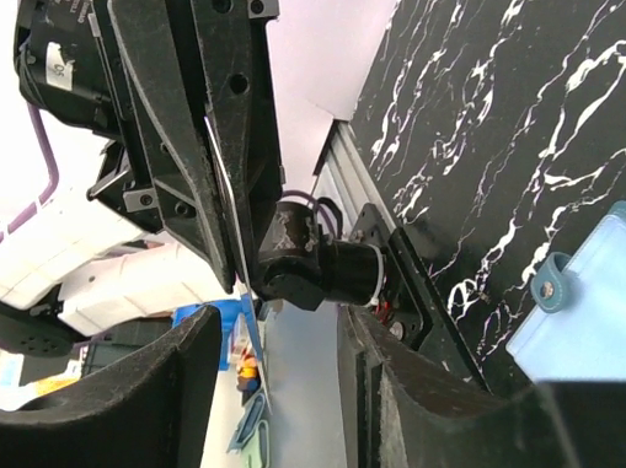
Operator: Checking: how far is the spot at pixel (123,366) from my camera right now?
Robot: 91 mm.
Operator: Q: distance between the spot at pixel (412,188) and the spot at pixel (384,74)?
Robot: 190 mm.
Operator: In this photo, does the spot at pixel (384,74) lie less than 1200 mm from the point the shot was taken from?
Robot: Yes.
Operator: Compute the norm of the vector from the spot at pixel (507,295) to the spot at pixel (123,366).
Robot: 284 mm.
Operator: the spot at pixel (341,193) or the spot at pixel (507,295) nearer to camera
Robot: The spot at pixel (507,295).
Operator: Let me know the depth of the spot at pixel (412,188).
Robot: 473 mm.
